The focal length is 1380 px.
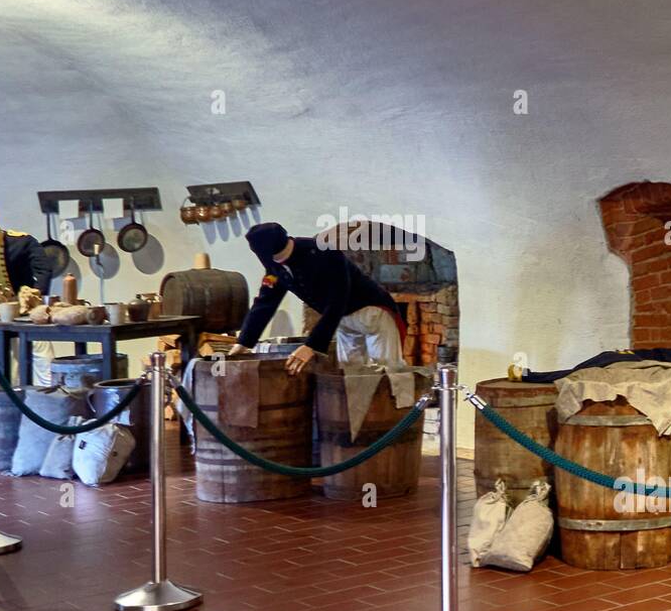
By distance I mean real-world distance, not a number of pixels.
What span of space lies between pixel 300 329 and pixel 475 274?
7.42ft

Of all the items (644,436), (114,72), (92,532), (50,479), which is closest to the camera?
(644,436)

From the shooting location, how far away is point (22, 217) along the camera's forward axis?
1264 cm

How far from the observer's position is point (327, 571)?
20.4 feet

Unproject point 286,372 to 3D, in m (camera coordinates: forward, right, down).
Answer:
(7.92, -0.28, 0.38)

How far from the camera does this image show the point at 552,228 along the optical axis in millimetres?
8656

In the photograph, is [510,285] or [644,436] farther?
[510,285]

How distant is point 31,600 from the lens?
5.82 m

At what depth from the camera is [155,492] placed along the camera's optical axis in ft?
18.5

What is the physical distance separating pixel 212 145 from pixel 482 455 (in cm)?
535

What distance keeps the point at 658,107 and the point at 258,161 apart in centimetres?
405

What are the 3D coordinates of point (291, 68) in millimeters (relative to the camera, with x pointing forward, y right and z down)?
(9445, -300, -1630)

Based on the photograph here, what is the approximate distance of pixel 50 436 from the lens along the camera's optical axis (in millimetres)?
8760

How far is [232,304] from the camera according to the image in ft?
36.6

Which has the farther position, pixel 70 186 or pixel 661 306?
pixel 70 186

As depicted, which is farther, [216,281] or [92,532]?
[216,281]

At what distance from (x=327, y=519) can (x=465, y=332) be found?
2564 millimetres

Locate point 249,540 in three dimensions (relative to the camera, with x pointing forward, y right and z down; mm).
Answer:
(6847, -425, 1163)

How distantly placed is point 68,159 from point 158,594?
23.7 feet

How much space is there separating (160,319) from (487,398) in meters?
3.55

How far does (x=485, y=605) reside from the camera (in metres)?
5.60

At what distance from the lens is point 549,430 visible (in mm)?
6468

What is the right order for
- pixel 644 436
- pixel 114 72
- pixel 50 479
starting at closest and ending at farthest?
pixel 644 436 → pixel 50 479 → pixel 114 72
